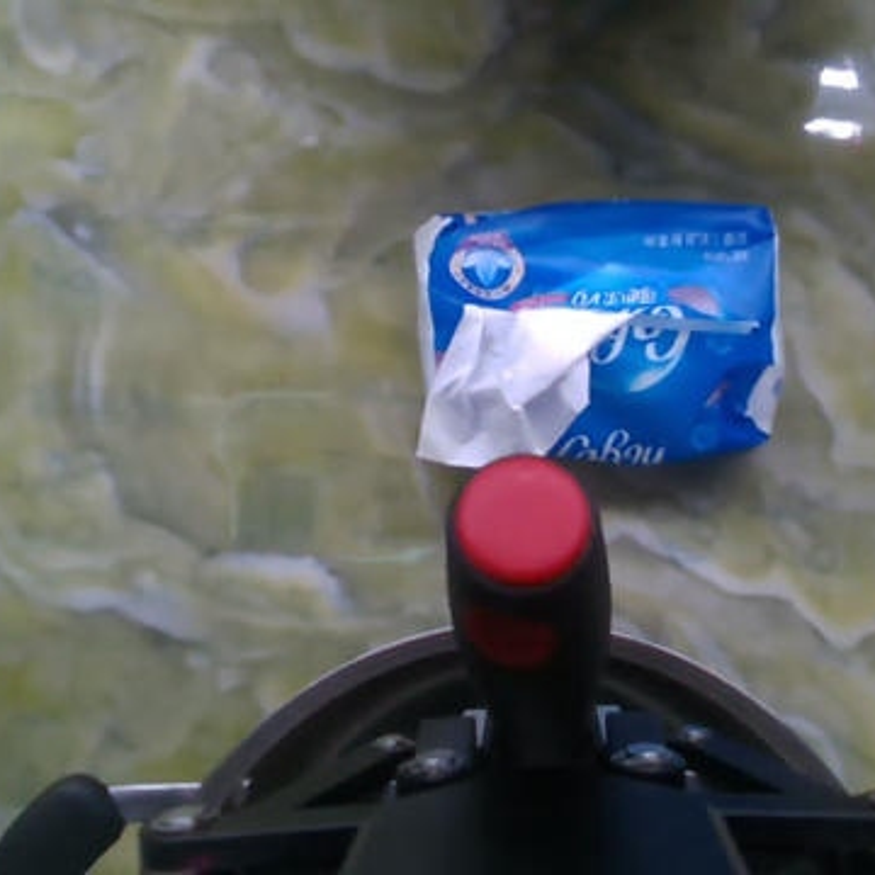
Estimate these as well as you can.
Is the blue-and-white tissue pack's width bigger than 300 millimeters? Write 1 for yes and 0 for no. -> 0
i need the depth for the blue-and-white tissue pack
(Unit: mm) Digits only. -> 428
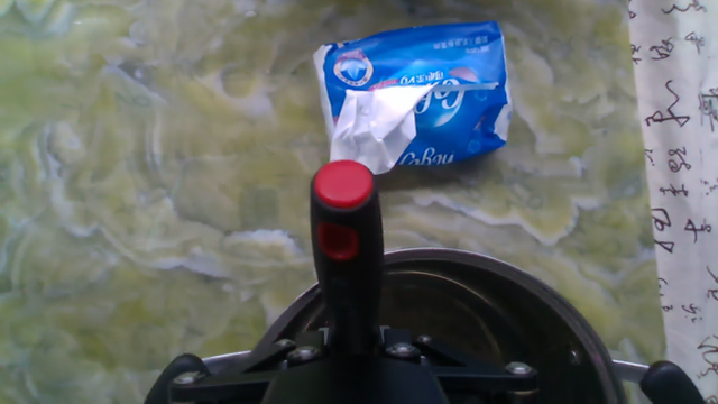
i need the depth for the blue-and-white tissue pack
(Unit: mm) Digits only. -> 380
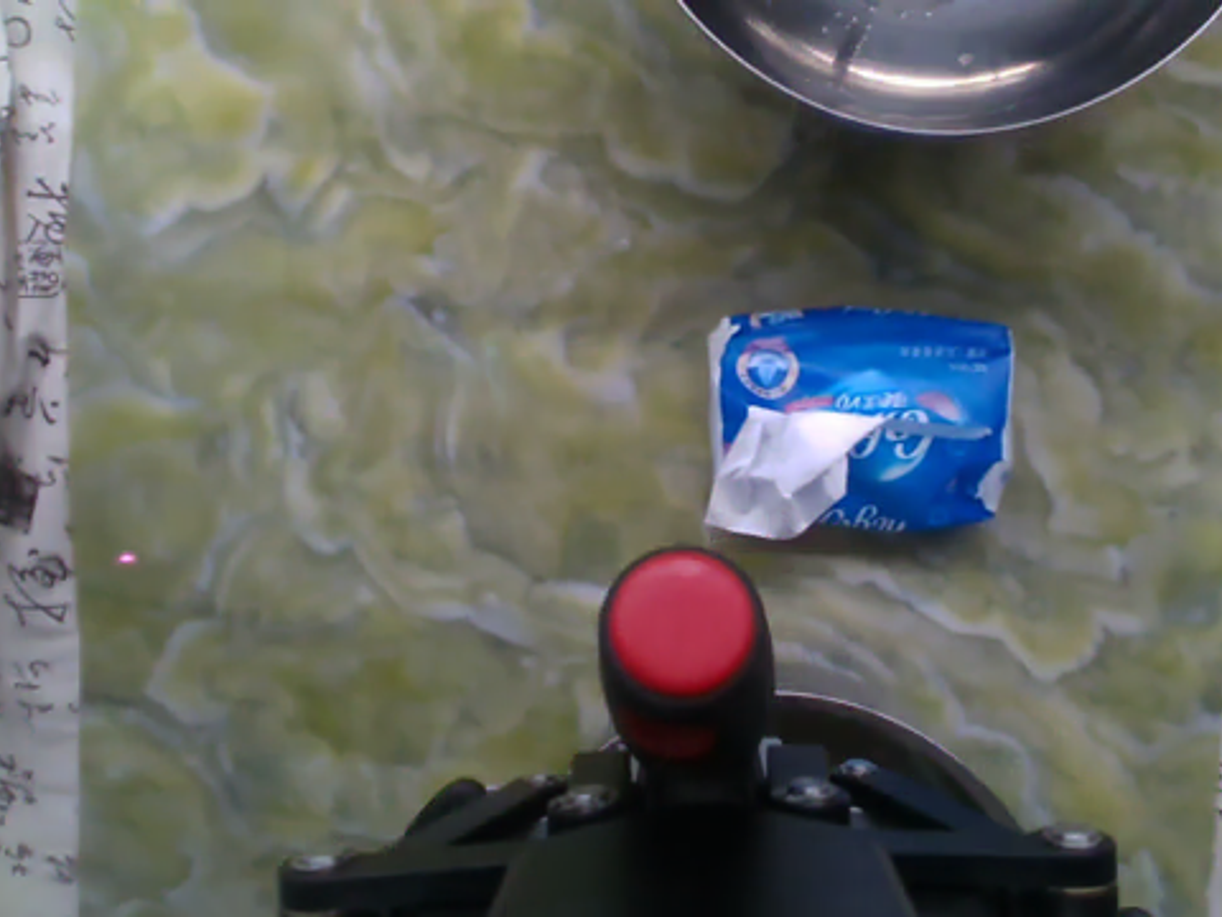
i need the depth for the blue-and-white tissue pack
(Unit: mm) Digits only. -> 550
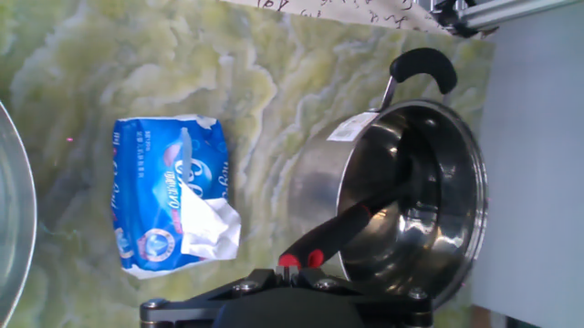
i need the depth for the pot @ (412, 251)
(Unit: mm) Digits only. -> 537
